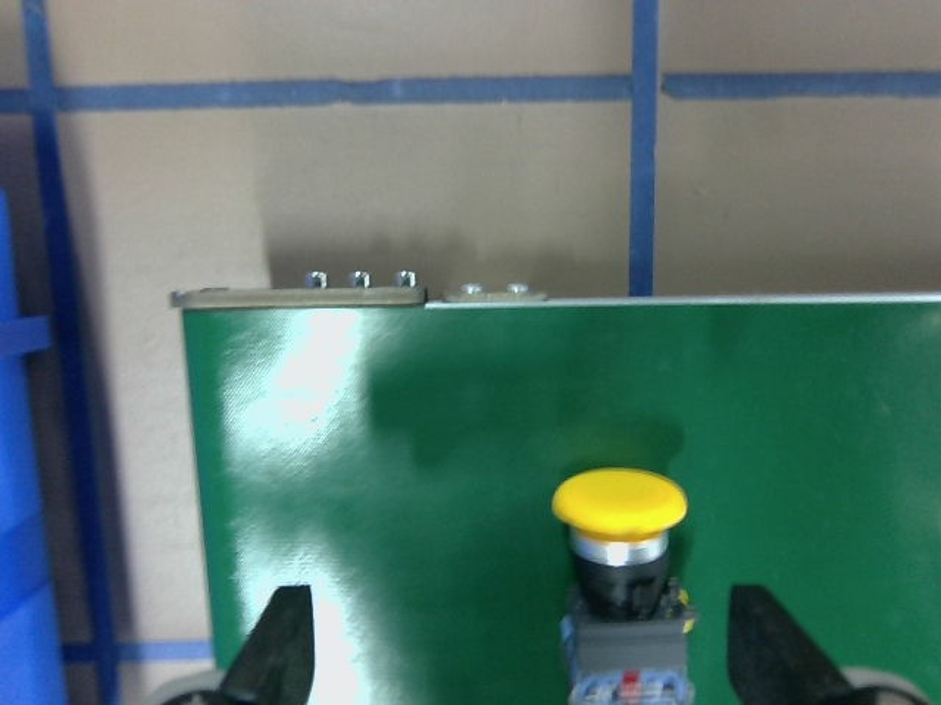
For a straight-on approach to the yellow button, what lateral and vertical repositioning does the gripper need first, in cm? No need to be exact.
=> right 3 and up 0
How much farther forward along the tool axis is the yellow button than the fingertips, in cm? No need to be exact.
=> 6
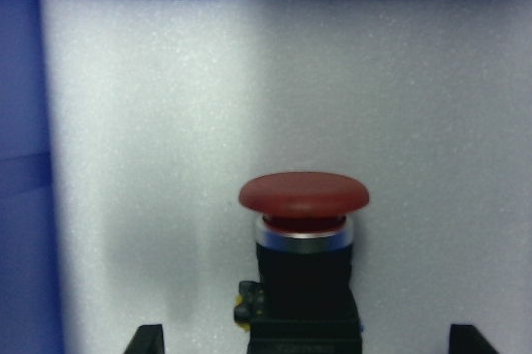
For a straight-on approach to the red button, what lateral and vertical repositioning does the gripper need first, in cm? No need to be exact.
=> left 1 and up 5
